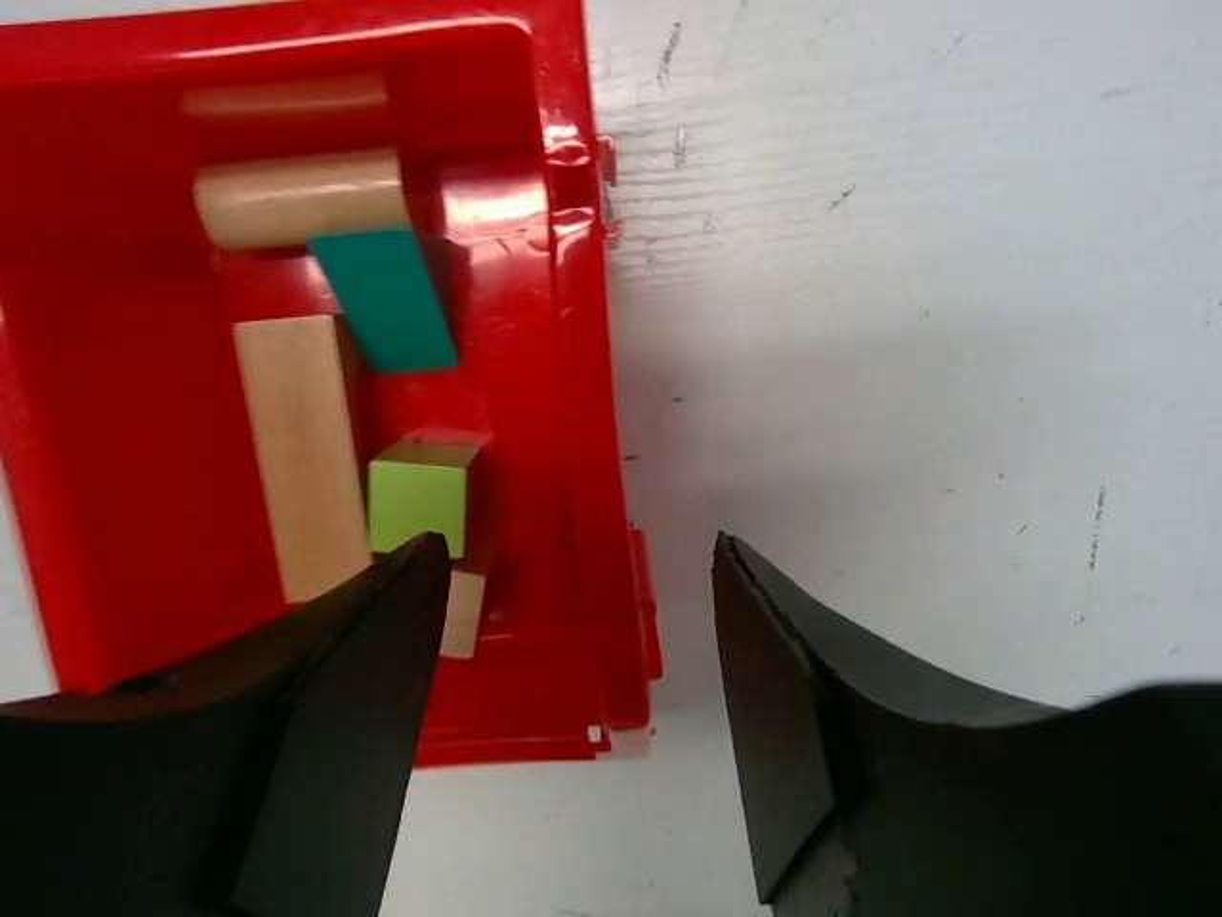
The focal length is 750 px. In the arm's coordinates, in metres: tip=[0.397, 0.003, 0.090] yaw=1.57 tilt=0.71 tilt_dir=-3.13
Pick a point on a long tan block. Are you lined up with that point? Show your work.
Long tan block: pixel (294, 362)
Where the gripper would land if lowered straight down: (579, 553)
Error right in the picture ≈ -0.074 m
Error up in the picture ≈ 0.036 m
Picture right, in the arm's axes = (cos(yaw), sin(yaw)) = (cos(1.57), sin(1.57)) = (0.001, 1.000)
Picture up, in the arm's axes = (-sin(yaw), cos(yaw)) = (-1.000, 0.001)
Move = error right * picture right + error up * picture up = -0.074 * (0.001, 1.000) + 0.036 * (-1.000, 0.001) = (-0.036, -0.074) m
New position = tip + move = (0.397, 0.003) + (-0.036, -0.074) = (0.361, -0.071) m
Distance to move = sqrt((-0.036)^2 + (-0.074)^2) = 0.082 m
Lined up (within 0.02 m)? 0.082 >= 0.02, so no
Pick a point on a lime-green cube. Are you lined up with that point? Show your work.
Lime-green cube: pixel (417, 478)
Where the gripper would land if lowered straight down: (579, 553)
Error right in the picture ≈ -0.045 m
Error up in the picture ≈ 0.006 m
Picture right, in the arm's axes = (cos(yaw), sin(yaw)) = (cos(1.57), sin(1.57)) = (0.001, 1.000)
Picture up, in the arm's axes = (-sin(yaw), cos(yaw)) = (-1.000, 0.001)
Move = error right * picture right + error up * picture up = -0.045 * (0.001, 1.000) + 0.006 * (-1.000, 0.001) = (-0.006, -0.045) m
New position = tip + move = (0.397, 0.003) + (-0.006, -0.045) = (0.391, -0.042) m
Distance to move = sqrt((-0.006)^2 + (-0.045)^2) = 0.045 m
Lined up (within 0.02 m)? 0.045 >= 0.02, so no
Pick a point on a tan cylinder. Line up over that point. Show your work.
Tan cylinder: pixel (273, 201)
Where the gripper would land if lowered straight down: (579, 553)
Error right in the picture ≈ -0.075 m
Error up in the picture ≈ 0.074 m
Picture right, in the arm's axes = (cos(yaw), sin(yaw)) = (cos(1.57), sin(1.57)) = (0.001, 1.000)
Picture up, in the arm's axes = (-sin(yaw), cos(yaw)) = (-1.000, 0.001)
Move = error right * picture right + error up * picture up = -0.075 * (0.001, 1.000) + 0.074 * (-1.000, 0.001) = (-0.074, -0.075) m
New position = tip + move = (0.397, 0.003) + (-0.074, -0.075) = (0.323, -0.072) m
Distance to move = sqrt((-0.074)^2 + (-0.075)^2) = 0.105 m
Lined up before moving (within 0.02 m)? 0.105 >= 0.02, so no
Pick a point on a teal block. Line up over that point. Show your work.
Teal block: pixel (375, 268)
Where the gripper would land if lowered straight down: (579, 553)
Error right in the picture ≈ -0.052 m
Error up in the picture ≈ 0.059 m
Picture right, in the arm's axes = (cos(yaw), sin(yaw)) = (cos(1.57), sin(1.57)) = (0.001, 1.000)
Picture up, in the arm's axes = (-sin(yaw), cos(yaw)) = (-1.000, 0.001)
Move = error right * picture right + error up * picture up = -0.052 * (0.001, 1.000) + 0.059 * (-1.000, 0.001) = (-0.059, -0.052) m
New position = tip + move = (0.397, 0.003) + (-0.059, -0.052) = (0.338, -0.049) m
Distance to move = sqrt((-0.059)^2 + (-0.052)^2) = 0.079 m
Lined up before moving (within 0.02 m)? 0.079 >= 0.02, so no
